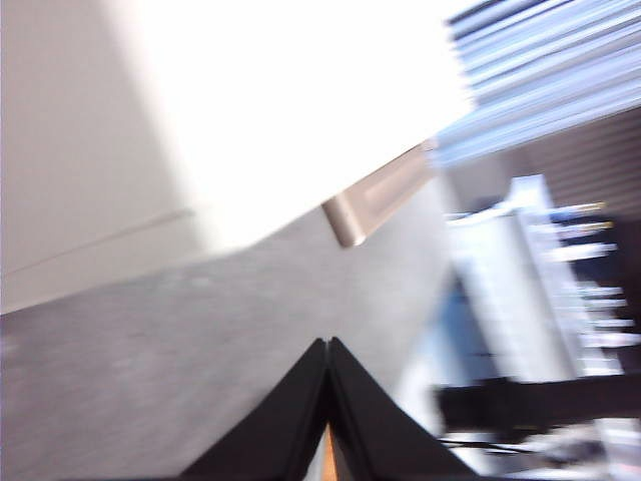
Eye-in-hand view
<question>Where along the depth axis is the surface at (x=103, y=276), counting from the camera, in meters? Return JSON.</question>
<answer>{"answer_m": 0.130}</answer>
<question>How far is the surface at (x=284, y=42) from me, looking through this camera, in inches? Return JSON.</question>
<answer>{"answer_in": 5.3}</answer>
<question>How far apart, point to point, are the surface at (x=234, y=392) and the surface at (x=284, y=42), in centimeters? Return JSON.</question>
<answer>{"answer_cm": 30.1}</answer>
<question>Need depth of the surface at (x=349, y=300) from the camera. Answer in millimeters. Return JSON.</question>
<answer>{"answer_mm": 549}</answer>
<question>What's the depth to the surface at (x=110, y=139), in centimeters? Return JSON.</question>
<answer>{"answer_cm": 10.3}</answer>
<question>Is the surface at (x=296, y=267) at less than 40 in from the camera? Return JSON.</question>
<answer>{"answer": true}</answer>
